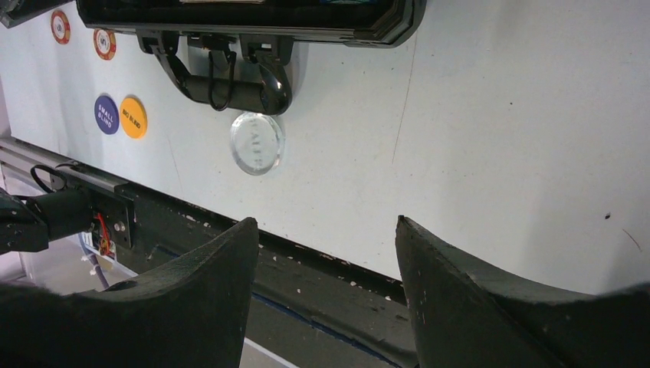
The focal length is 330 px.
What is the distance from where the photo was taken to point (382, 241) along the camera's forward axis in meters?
0.266

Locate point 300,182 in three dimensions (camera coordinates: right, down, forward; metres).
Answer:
(-0.024, -0.002, 0.291)

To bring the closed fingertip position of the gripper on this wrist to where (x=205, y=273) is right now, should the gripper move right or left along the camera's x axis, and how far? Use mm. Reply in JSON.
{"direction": "left", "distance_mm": 31}

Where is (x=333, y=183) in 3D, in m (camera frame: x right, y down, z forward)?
(0.005, -0.001, 0.275)

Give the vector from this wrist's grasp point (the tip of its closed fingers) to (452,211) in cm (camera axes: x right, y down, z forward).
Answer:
(8.9, 0.1, 8.3)

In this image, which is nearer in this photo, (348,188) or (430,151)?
(430,151)

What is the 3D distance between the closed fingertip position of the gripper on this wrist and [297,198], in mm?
150

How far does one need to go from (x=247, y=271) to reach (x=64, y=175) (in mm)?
492

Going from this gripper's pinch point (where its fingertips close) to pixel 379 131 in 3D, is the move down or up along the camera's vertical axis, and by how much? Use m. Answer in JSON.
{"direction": "up", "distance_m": 0.057}

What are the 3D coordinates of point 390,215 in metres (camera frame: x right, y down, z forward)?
(0.049, 0.024, 0.256)

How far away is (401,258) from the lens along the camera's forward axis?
5.38 inches

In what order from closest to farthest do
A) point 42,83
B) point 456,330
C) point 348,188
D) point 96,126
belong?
point 456,330
point 348,188
point 96,126
point 42,83

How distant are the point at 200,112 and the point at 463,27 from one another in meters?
0.249

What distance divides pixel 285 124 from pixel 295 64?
0.050 metres

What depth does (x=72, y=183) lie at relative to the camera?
46.8 cm

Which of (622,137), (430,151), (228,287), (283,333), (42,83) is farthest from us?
(42,83)

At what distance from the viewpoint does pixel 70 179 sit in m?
0.468

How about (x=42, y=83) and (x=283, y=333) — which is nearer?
(x=283, y=333)

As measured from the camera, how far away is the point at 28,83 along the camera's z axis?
0.493m

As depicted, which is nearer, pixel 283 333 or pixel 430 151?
pixel 430 151

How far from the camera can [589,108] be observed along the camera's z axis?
0.601 feet

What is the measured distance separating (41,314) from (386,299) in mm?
259

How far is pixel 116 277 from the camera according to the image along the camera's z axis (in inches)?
19.34

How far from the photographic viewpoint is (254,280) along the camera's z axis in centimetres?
34.5

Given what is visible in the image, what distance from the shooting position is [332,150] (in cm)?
26.9

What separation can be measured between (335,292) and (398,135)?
0.496 ft

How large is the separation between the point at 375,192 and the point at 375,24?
0.400ft
